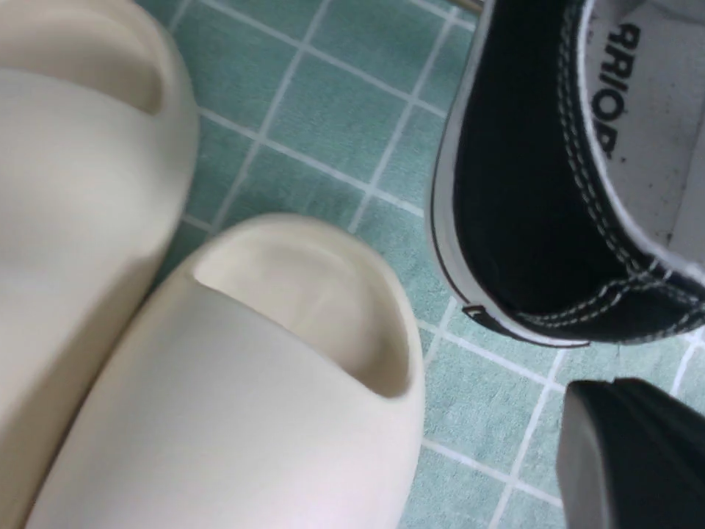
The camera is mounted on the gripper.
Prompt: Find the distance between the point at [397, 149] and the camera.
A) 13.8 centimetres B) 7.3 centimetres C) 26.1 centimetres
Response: C)

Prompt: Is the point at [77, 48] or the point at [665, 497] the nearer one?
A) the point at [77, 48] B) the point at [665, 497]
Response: B)

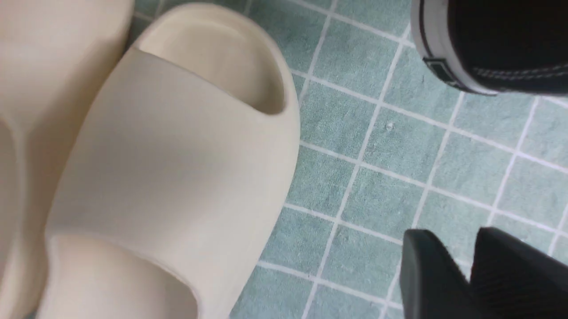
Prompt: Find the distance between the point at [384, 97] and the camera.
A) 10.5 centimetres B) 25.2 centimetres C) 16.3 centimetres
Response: B)

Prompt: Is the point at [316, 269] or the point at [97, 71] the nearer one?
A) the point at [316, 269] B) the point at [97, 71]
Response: B)

